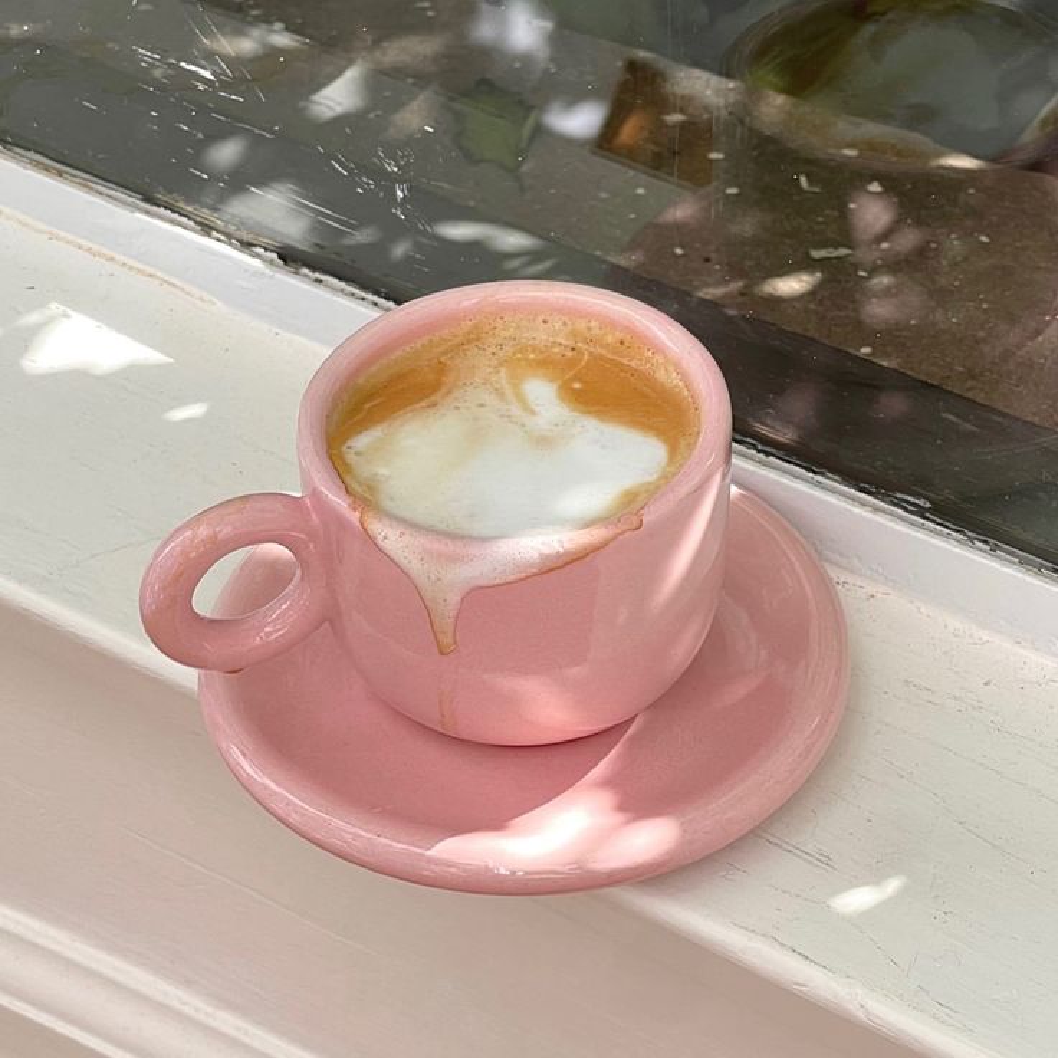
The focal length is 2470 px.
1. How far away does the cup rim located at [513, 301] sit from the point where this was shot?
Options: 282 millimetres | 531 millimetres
531 millimetres
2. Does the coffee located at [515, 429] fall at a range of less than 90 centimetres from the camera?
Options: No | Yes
Yes
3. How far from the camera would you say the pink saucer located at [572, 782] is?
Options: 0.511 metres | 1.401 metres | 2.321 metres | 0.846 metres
0.511 metres
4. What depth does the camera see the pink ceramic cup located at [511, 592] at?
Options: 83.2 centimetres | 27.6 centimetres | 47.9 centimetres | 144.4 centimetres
47.9 centimetres
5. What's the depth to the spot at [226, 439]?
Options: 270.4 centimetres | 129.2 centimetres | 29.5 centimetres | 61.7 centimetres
61.7 centimetres
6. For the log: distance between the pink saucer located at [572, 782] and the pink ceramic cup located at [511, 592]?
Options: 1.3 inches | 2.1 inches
2.1 inches
